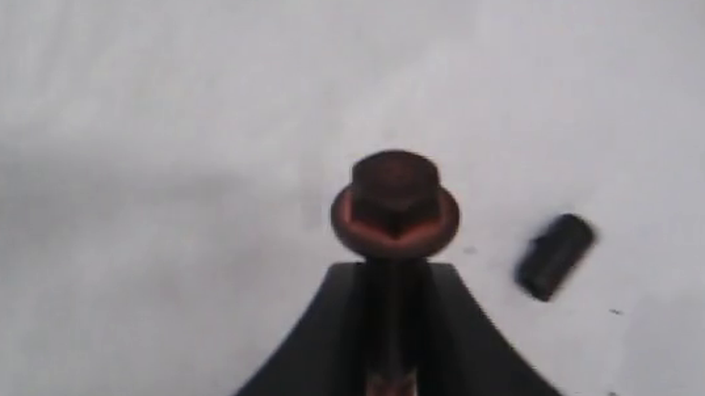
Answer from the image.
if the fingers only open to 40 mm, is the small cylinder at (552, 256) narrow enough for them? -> yep
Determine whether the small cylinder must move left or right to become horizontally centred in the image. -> left
